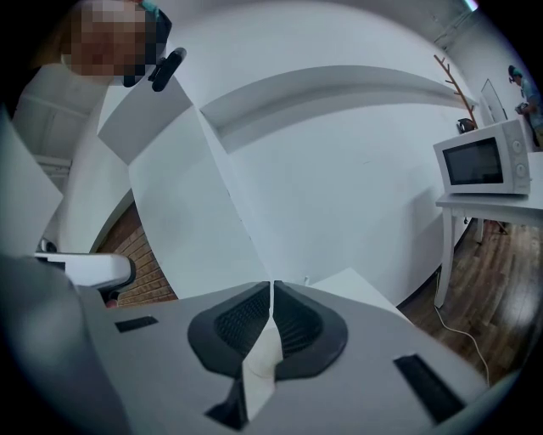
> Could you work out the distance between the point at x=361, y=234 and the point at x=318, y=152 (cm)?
Approx. 40.6 centimetres.
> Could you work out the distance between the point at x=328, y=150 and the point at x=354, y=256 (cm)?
Approx. 48.1 centimetres.
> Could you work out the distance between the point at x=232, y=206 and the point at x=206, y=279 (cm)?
Approx. 26.3 centimetres.
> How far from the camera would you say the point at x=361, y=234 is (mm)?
Approx. 510 millimetres.
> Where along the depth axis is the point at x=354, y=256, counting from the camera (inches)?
Approx. 20.4 inches.
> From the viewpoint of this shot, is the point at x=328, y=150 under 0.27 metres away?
No.
